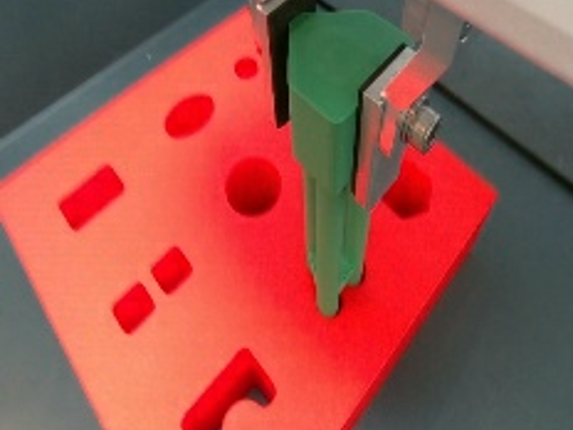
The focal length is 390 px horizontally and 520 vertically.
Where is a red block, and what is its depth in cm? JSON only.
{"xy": [186, 312], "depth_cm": 20.5}
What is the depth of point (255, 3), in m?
0.133
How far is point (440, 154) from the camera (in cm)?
25.2
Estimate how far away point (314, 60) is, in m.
0.129
